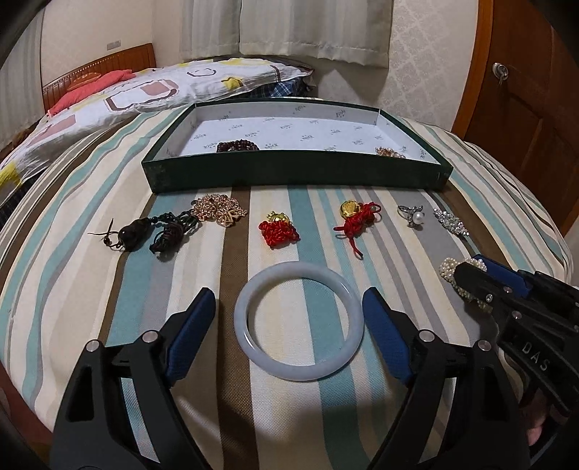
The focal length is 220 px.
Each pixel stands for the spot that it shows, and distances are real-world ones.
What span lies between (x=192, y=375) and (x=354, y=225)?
0.463 ft

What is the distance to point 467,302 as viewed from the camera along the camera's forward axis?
12.3 centimetres

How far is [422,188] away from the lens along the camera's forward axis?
0.22 meters

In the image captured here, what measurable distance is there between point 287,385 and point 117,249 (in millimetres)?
152

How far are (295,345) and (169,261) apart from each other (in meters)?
0.10

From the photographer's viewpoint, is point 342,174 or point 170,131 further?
point 170,131

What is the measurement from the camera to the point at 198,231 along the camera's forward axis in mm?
154

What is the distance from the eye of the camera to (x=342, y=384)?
0.09 m

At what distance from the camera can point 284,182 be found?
0.20m

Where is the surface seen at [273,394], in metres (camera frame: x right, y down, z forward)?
(-0.008, 0.077, 0.086)

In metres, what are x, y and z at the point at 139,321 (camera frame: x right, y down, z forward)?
(-0.088, 0.052, 0.101)

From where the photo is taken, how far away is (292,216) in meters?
0.17

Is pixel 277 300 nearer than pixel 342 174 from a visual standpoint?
Yes

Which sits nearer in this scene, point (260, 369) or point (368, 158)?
point (260, 369)

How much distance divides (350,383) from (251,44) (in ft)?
4.66

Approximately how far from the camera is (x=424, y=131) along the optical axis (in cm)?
40.5

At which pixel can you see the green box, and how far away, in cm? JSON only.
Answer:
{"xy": [296, 174], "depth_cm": 19.2}

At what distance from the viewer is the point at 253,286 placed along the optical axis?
12.1cm
